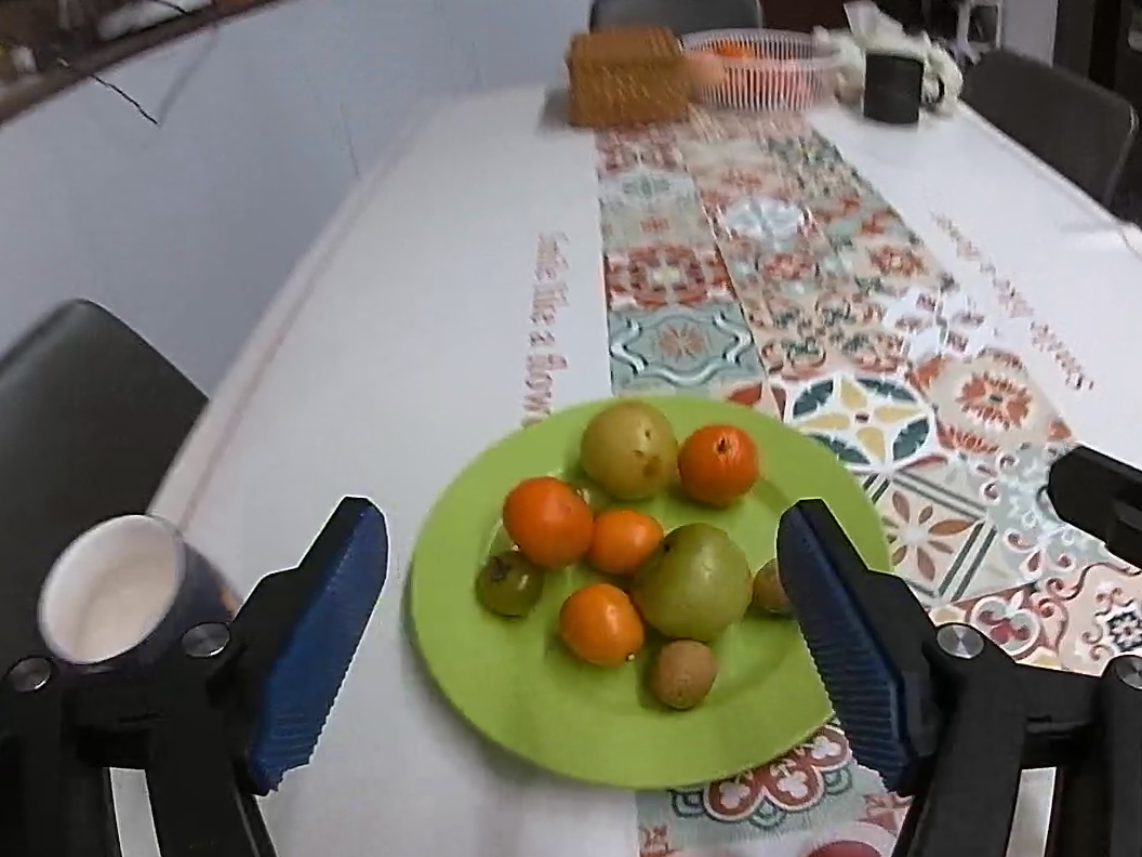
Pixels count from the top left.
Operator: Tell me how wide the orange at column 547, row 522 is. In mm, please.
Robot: That'd be about 42 millimeters.
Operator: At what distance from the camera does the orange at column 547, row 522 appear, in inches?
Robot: Roughly 10.7 inches.
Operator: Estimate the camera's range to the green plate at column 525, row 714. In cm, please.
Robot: The camera is 23.4 centimeters from the green plate at column 525, row 714.
